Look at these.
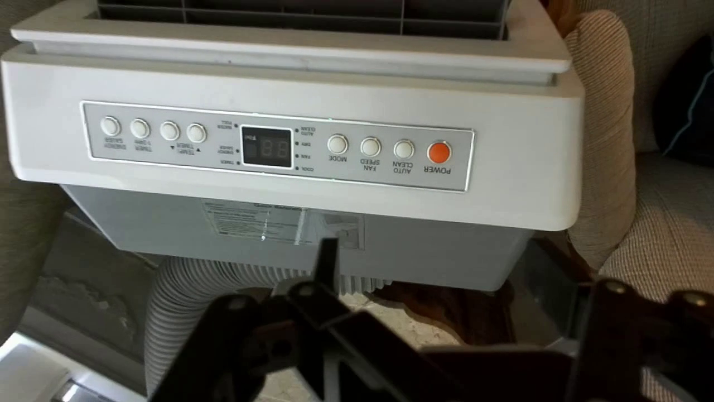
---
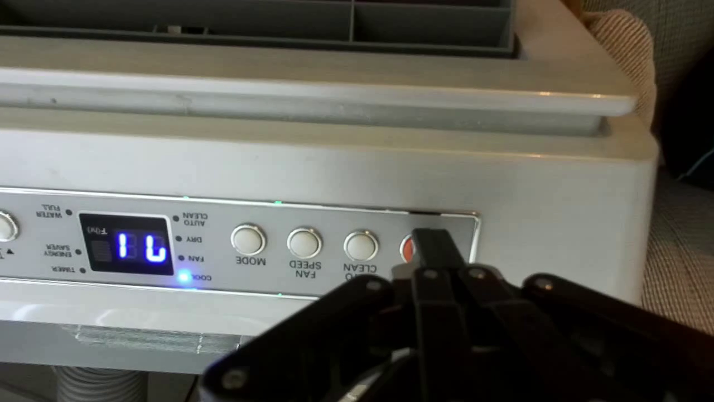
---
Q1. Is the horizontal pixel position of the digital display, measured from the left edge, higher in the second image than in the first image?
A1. No.

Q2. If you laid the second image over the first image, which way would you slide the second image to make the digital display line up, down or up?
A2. Up.

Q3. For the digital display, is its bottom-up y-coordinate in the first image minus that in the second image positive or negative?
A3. Positive.

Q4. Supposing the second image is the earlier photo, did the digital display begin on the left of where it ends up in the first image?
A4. Yes.

